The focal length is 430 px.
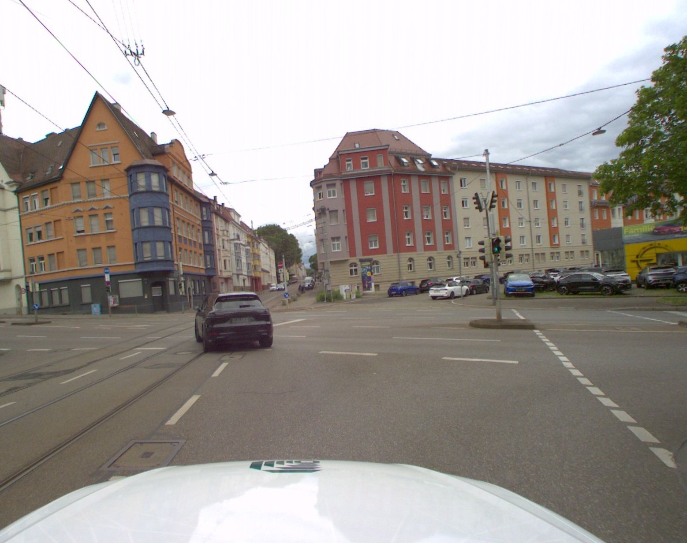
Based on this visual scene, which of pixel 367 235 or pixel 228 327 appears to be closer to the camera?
pixel 228 327

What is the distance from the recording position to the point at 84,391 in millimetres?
7029

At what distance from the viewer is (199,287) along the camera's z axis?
2100 inches

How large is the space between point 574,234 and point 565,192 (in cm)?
670

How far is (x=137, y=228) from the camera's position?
39178 mm

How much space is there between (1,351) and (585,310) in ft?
89.0

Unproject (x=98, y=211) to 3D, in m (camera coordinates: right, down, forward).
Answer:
(-24.64, -5.97, 39.89)

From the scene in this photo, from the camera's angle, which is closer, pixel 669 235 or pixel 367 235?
pixel 669 235

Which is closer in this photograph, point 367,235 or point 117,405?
point 117,405

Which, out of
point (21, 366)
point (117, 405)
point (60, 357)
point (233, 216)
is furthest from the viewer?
point (233, 216)

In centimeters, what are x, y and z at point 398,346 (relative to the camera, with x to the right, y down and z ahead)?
(137, 197, 1153)

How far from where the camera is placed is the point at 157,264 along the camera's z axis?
39352mm

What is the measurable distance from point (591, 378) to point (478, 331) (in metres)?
6.66

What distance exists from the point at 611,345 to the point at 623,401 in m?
5.49

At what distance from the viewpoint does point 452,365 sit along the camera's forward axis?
915 centimetres

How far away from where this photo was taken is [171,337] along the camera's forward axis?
53.3 feet

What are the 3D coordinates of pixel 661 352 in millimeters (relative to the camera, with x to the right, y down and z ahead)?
(6857, 1798, 10542)

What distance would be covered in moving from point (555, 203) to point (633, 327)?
64.1m

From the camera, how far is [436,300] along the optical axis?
35439 millimetres

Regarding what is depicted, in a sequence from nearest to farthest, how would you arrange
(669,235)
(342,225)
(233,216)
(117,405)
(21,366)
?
(117,405), (21,366), (669,235), (342,225), (233,216)

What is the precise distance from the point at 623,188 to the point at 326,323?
16.9m

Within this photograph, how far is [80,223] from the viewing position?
130 feet

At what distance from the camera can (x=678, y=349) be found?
10899 millimetres
